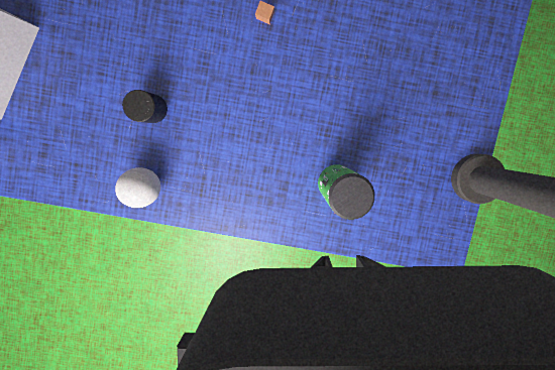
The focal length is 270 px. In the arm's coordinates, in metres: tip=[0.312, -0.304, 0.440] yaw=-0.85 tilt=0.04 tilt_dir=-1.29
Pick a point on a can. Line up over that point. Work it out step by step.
Can: at (346, 192)
Where the gripper would land: (299, 169)
Offset right in the picture ≈ 0.059 m
Offset up in the picture ≈ -0.018 m
Picture right, in the arm's axes = (cos(yaw), sin(yaw)) = (cos(-0.85), sin(-0.85)) = (0.660, -0.751)
Picture up, in the arm's axes = (-sin(yaw), cos(yaw)) = (0.751, 0.660)
Move = offset right * picture right + offset up * picture up = 0.059 * (0.660, -0.751) + (-0.018) * (0.751, 0.660) = (0.025, -0.056) m
New position = tip + move = (0.312, -0.304) + (0.025, -0.056) = (0.337, -0.360) m
Length of the move = sqrt(0.025^2 + (-0.056)^2) = 0.061 m
Lined up before moving (within 0.02 m)? 0.061 >= 0.02, so no
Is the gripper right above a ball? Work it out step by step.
Ball: at (137, 188)
Where the gripper would land: (299, 169)
Offset right in the picture ≈ -0.258 m
Offset up in the picture ≈ -0.016 m
Picture right, in the arm's axes = (cos(yaw), sin(yaw)) = (cos(-0.85), sin(-0.85)) = (0.660, -0.751)
Picture up, in the arm's axes = (-sin(yaw), cos(yaw)) = (0.751, 0.660)
Move = offset right * picture right + offset up * picture up = -0.258 * (0.660, -0.751) + (-0.016) * (0.751, 0.660) = (-0.182, 0.183) m
New position = tip + move = (0.312, -0.304) + (-0.182, 0.183) = (0.130, -0.121) m
Length of the move = sqrt((-0.182)^2 + 0.183^2) = 0.258 m
Lined up (within 0.02 m)? 0.258 >= 0.02, so no
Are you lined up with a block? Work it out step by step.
Block: at (264, 12)
Where the gripper would land: (299, 169)
Offset right in the picture ≈ -0.053 m
Offset up in the picture ≈ 0.264 m
Picture right, in the arm's axes = (cos(yaw), sin(yaw)) = (cos(-0.85), sin(-0.85)) = (0.660, -0.751)
Picture up, in the arm's axes = (-sin(yaw), cos(yaw)) = (0.751, 0.660)
Move = offset right * picture right + offset up * picture up = -0.053 * (0.660, -0.751) + 0.264 * (0.751, 0.660) = (0.163, 0.214) m
New position = tip + move = (0.312, -0.304) + (0.163, 0.214) = (0.475, -0.090) m
Length of the move = sqrt(0.163^2 + 0.214^2) = 0.269 m
Lined up (within 0.02 m)? 0.269 >= 0.02, so no
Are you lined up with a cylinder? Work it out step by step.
Cylinder: at (144, 107)
Where the gripper would land: (299, 169)
Offset right in the picture ≈ -0.244 m
Offset up in the picture ≈ 0.110 m
Picture right, in the arm's axes = (cos(yaw), sin(yaw)) = (cos(-0.85), sin(-0.85)) = (0.660, -0.751)
Picture up, in the arm's axes = (-sin(yaw), cos(yaw)) = (0.751, 0.660)
Move = offset right * picture right + offset up * picture up = -0.244 * (0.660, -0.751) + 0.110 * (0.751, 0.660) = (-0.078, 0.256) m
New position = tip + move = (0.312, -0.304) + (-0.078, 0.256) = (0.234, -0.048) m
Length of the move = sqrt((-0.078)^2 + 0.256^2) = 0.268 m
Lined up (within 0.02 m)? 0.268 >= 0.02, so no
